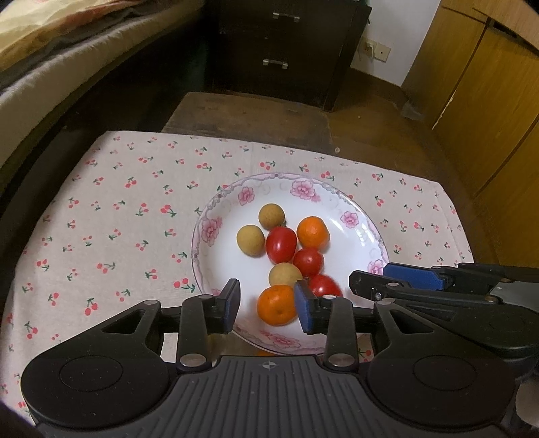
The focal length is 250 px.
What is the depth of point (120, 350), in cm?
5.8
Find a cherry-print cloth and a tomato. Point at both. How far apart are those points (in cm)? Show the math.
Cherry-print cloth: pixel (118, 216), depth ≈ 24.4 cm
Tomato: pixel (280, 244), depth ≈ 23.0 cm
Gap across the image ≈ 17.9 cm
Depth gap = 24.4 - 23.0 = 1.4 cm
Distance = sqrt(gap across the image^2 + depth gap^2) = sqrt(17.9^2 + 1.4^2) = 18.0 cm
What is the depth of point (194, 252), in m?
0.203
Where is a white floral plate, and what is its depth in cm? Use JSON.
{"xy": [216, 229], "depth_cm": 23.7}
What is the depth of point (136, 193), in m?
0.266
